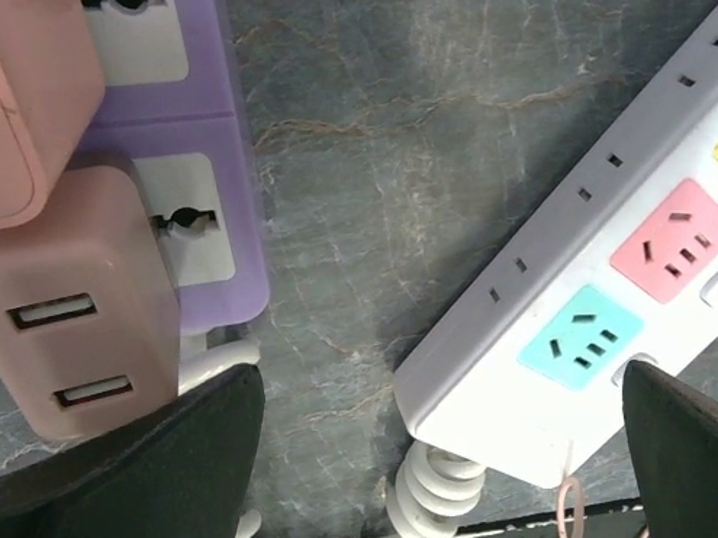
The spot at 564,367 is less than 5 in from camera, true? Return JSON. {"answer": false}
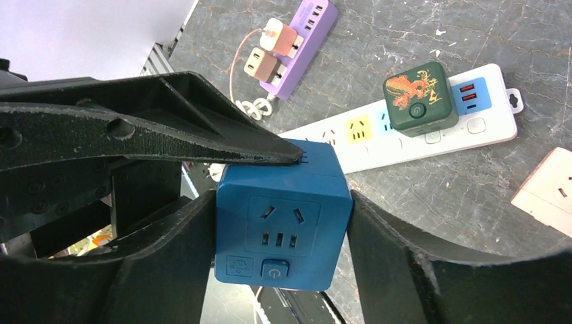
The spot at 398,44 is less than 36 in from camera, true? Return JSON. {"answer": true}
